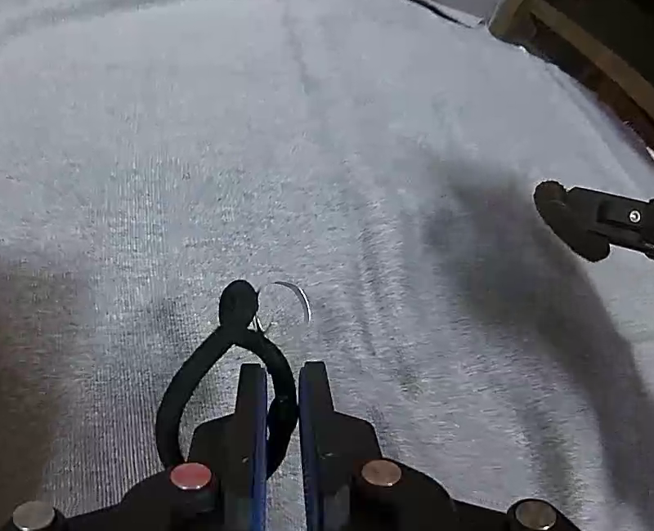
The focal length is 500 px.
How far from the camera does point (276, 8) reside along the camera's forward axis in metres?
0.418

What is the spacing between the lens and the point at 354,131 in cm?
29.7

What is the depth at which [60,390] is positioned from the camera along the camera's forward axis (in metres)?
0.149

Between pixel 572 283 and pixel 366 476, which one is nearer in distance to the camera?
pixel 366 476

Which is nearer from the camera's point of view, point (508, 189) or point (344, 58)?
point (508, 189)

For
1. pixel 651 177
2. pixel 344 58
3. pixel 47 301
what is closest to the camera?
pixel 47 301

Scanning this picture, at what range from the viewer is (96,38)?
29.9 centimetres

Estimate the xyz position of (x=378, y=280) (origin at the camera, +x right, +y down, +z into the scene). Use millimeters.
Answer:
(23, 7, 220)

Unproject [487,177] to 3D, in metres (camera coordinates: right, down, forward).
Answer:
(0.105, -0.056, 0.312)

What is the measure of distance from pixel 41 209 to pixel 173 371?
96 mm

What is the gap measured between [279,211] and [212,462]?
0.156 m

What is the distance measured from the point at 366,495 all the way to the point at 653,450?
21.8 centimetres

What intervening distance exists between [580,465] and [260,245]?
0.172 m

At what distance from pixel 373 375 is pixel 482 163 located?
19.4 centimetres

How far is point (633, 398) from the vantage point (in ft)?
0.747

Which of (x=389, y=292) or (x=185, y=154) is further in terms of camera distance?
(x=185, y=154)

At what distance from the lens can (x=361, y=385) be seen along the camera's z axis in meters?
0.185

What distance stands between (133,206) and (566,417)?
0.216m

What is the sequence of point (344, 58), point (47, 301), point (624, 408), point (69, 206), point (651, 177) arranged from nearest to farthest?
point (47, 301) < point (69, 206) < point (624, 408) < point (344, 58) < point (651, 177)

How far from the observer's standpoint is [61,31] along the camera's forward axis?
0.964 ft

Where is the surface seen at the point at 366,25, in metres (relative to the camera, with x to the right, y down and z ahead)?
(0.043, -0.233, 0.452)

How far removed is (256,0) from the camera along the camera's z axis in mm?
420

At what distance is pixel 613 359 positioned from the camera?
24.3cm
